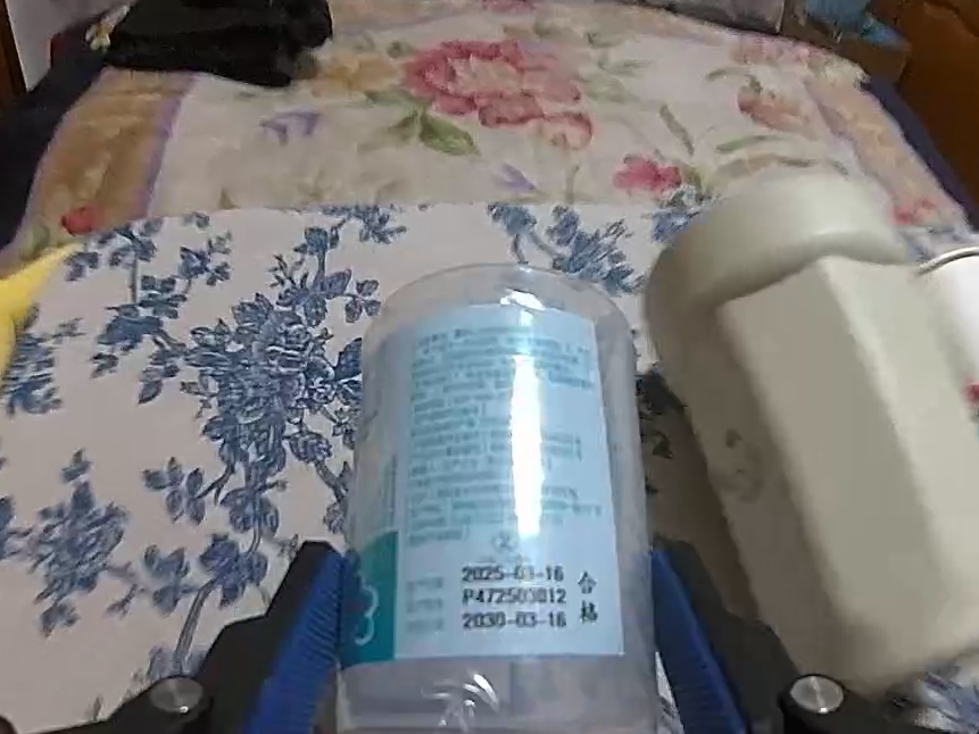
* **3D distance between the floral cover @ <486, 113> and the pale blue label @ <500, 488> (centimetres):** 86.4
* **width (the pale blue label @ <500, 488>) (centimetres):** 3.8
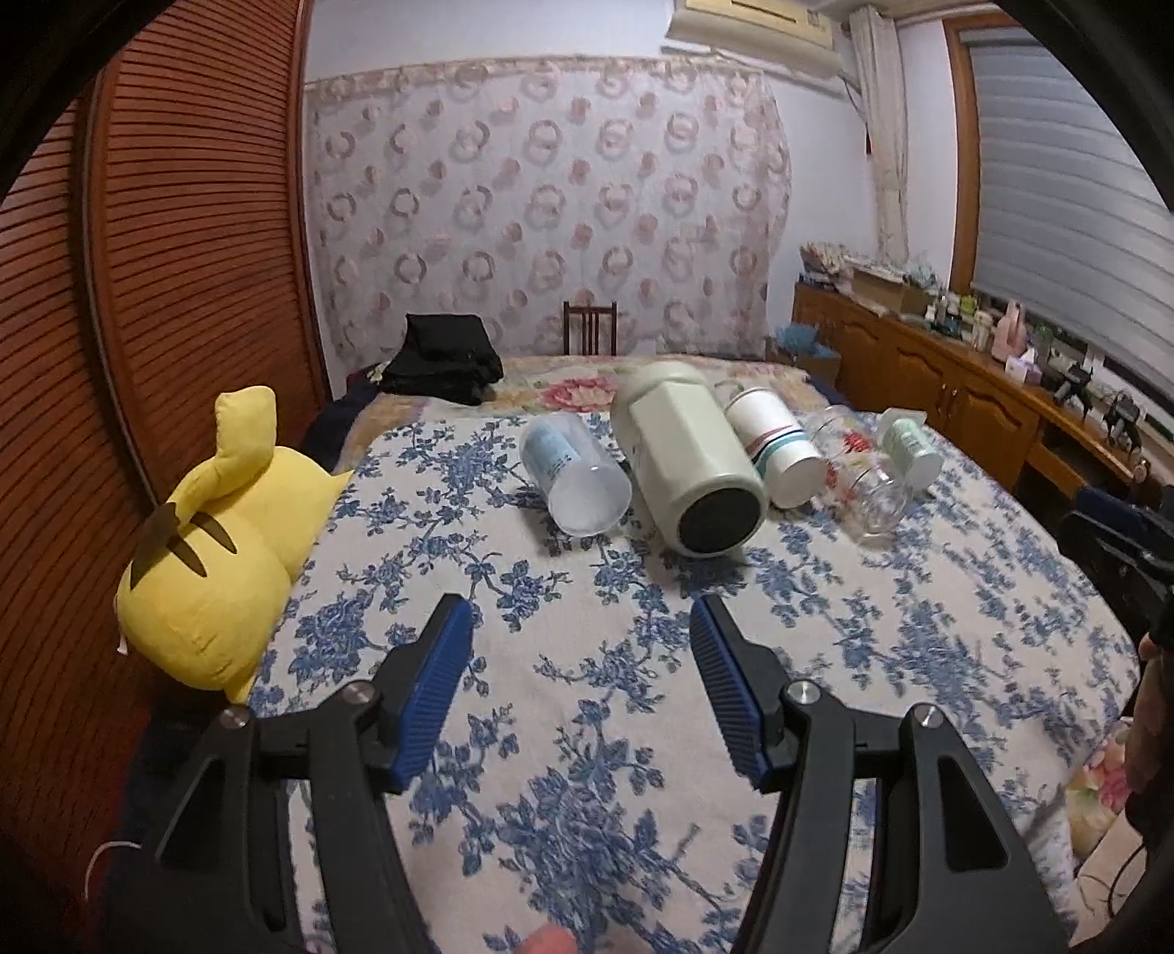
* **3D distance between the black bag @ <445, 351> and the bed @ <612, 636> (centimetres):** 110.1
